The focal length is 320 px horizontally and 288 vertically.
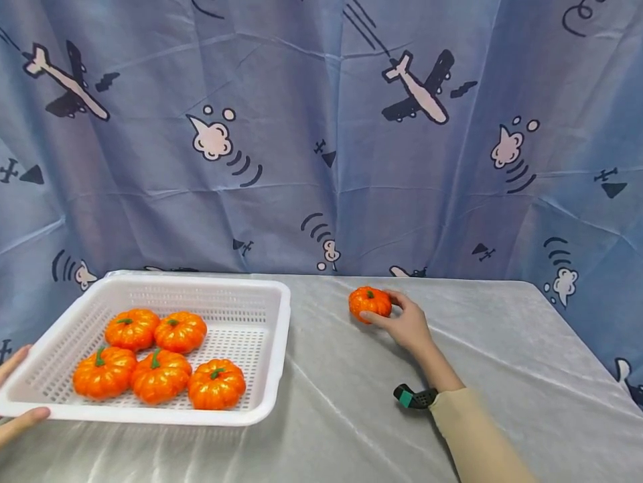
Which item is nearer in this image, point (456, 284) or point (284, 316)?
point (284, 316)

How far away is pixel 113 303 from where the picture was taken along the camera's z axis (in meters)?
0.582

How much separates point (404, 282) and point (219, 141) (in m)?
0.513

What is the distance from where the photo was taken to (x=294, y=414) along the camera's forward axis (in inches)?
19.09

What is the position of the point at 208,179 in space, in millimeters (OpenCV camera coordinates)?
(-224, -135, 638)

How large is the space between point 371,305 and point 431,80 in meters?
0.453

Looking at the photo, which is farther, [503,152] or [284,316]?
[503,152]

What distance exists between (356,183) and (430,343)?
1.147ft

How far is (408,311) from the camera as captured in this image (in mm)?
565

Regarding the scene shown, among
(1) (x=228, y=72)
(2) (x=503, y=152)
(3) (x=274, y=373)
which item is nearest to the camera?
(3) (x=274, y=373)

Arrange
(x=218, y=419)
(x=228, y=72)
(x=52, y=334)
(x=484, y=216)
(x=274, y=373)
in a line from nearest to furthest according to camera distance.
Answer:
1. (x=218, y=419)
2. (x=274, y=373)
3. (x=52, y=334)
4. (x=228, y=72)
5. (x=484, y=216)

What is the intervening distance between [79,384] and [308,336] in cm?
35.8

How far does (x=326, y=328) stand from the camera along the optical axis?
0.630 metres

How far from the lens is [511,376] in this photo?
0.552m

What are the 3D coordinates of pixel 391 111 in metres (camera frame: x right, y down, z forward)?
(0.126, -0.259, 0.580)

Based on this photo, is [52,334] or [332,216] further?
[332,216]

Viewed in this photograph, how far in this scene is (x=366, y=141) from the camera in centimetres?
60.9

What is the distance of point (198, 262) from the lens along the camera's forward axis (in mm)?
742

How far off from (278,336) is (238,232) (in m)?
0.308

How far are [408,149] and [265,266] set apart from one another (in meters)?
0.418

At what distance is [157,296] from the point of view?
68.5 cm

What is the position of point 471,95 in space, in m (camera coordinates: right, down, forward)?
(0.254, -0.272, 0.542)

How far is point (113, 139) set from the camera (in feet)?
1.905
